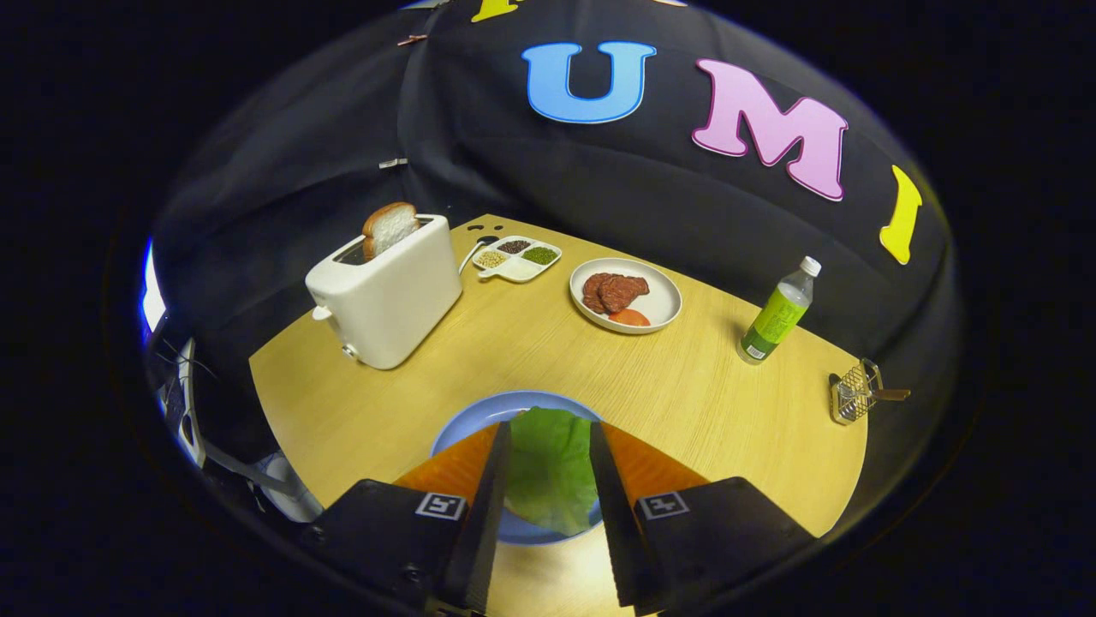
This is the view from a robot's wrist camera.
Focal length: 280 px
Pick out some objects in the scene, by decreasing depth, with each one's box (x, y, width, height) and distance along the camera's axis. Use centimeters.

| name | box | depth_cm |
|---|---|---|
| white divided dish | [472, 236, 90, 47] | 53.9 |
| white divided dish | [569, 258, 113, 76] | 47.9 |
| brown meat patty | [582, 273, 31, 41] | 47.7 |
| brown meat patty | [599, 275, 50, 39] | 46.8 |
| white toaster | [305, 214, 157, 155] | 29.4 |
| bread slice | [362, 201, 58, 60] | 29.1 |
| green label bottle | [737, 256, 84, 109] | 28.3 |

